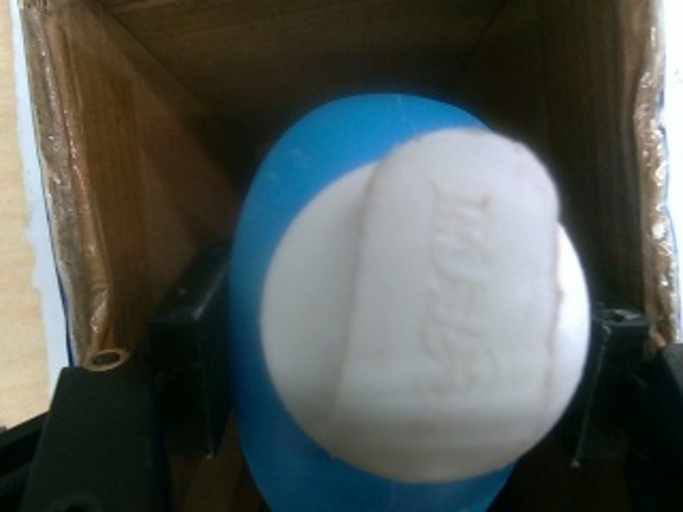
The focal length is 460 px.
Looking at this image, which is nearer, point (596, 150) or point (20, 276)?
point (596, 150)

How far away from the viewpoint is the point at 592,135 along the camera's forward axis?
86 millimetres

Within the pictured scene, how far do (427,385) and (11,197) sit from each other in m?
0.281

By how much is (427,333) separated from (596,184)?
0.165 feet

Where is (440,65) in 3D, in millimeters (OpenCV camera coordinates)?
(27, -52, 128)

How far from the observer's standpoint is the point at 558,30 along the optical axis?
0.093 m

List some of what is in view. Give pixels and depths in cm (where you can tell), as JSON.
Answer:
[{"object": "blue bottle", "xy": [304, 214]}, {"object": "white cap", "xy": [453, 310], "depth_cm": 6.1}]

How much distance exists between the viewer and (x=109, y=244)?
0.274 feet

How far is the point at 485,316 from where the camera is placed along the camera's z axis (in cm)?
6.2

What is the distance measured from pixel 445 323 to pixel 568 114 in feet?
0.194

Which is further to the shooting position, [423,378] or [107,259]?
[107,259]

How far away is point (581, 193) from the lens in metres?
0.092

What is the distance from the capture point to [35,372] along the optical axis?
0.840ft

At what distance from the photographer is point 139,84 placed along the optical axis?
10.4 cm

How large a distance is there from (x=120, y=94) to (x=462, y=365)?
3.35 inches

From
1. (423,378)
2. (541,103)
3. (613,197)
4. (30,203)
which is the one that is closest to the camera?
(423,378)

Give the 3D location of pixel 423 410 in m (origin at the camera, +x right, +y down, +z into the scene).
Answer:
(0.011, 0.020, 0.061)

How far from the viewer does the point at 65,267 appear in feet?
0.251
